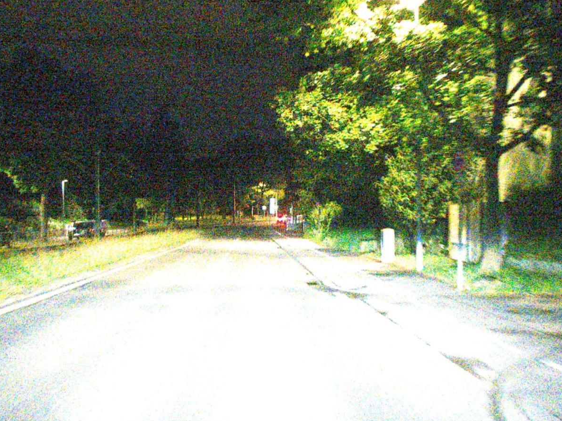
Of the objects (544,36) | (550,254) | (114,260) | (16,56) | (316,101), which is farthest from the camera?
(16,56)

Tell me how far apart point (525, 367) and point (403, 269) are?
13873mm

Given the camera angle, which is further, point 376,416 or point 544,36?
point 544,36

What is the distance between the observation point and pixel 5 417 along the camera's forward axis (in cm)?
593

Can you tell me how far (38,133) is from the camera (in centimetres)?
5238

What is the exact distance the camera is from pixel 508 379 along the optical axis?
7.52 m

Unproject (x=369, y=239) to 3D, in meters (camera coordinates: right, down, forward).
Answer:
(4.16, 1.31, 35.90)

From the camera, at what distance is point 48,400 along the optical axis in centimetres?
645

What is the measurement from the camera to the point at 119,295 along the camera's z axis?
1565 centimetres

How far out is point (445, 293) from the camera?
1626 centimetres

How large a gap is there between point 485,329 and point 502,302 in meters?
3.54

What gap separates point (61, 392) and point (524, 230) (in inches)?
672

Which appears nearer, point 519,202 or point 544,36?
point 544,36

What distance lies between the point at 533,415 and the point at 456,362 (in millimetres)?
2676

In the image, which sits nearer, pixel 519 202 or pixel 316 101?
pixel 519 202

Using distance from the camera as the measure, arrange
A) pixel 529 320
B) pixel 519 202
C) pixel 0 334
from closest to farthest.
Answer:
pixel 0 334, pixel 529 320, pixel 519 202

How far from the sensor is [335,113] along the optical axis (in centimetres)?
2755

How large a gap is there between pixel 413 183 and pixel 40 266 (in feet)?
44.3

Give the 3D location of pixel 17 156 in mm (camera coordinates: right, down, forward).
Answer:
(-18391, -3555, 53129)

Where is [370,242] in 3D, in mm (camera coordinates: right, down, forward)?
(4170, 1429, 35865)

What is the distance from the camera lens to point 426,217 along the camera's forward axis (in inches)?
1054

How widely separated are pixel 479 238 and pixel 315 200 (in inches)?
1205

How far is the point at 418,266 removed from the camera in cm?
2200
